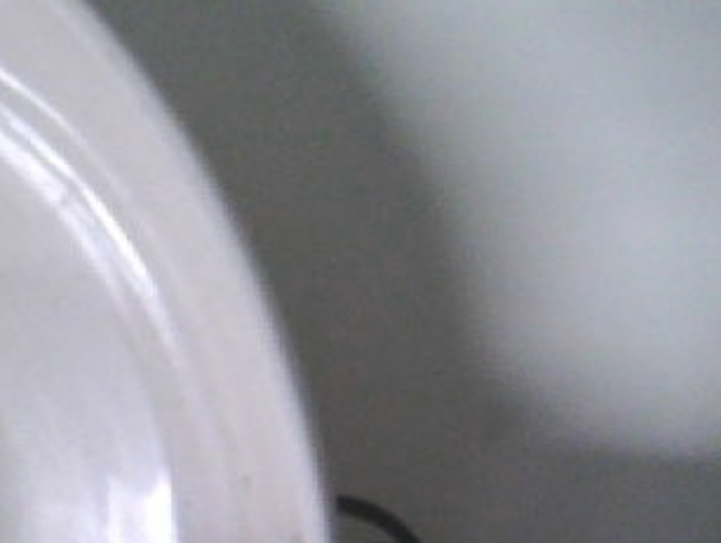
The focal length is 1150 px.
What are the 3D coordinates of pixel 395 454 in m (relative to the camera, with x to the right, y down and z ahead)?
(0.005, 0.024, 0.149)

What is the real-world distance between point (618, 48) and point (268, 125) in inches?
1.92

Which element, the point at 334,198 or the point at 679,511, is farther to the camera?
the point at 334,198

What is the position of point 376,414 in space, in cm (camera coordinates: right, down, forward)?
(0.2, 1.9, 15.1)

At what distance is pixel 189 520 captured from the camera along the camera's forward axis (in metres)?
0.142

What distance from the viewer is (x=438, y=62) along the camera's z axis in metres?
0.156

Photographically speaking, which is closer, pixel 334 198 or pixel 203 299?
pixel 203 299

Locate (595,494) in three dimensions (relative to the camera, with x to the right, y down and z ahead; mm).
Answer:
(28, 27, 140)

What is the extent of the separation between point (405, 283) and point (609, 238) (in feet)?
0.088

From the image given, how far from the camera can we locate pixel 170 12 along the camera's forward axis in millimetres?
174

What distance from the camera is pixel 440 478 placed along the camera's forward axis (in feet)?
0.482

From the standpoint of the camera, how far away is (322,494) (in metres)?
0.112

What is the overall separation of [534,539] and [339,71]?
0.224 feet

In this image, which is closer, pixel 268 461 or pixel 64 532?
pixel 268 461

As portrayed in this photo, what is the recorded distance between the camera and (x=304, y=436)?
4.57 inches

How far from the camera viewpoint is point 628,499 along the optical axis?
13.8 cm

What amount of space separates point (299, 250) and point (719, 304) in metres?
0.055

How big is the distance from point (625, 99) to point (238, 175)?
54 millimetres

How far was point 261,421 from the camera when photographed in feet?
0.426

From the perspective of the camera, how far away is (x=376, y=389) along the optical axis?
15.2 cm

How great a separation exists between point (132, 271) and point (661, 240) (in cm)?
6.5
